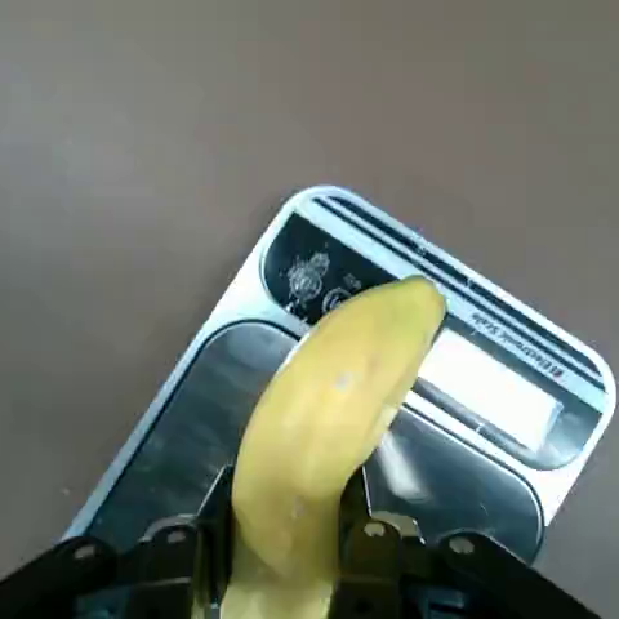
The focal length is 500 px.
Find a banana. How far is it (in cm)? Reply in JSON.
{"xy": [333, 399], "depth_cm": 13.3}
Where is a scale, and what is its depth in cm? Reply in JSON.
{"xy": [165, 437], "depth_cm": 17.3}
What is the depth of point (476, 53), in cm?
21.2
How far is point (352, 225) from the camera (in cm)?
18.3
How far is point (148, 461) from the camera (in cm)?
17.2
